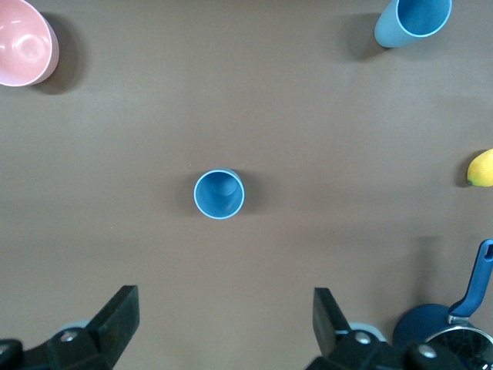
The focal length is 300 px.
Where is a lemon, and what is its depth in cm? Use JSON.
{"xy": [481, 168], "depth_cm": 52.6}
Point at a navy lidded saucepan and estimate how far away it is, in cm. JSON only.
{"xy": [444, 334], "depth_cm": 53.4}
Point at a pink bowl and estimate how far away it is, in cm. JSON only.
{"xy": [24, 42], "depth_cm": 50.6}
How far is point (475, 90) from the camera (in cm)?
53.6
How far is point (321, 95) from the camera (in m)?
0.537
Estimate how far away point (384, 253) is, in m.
0.597
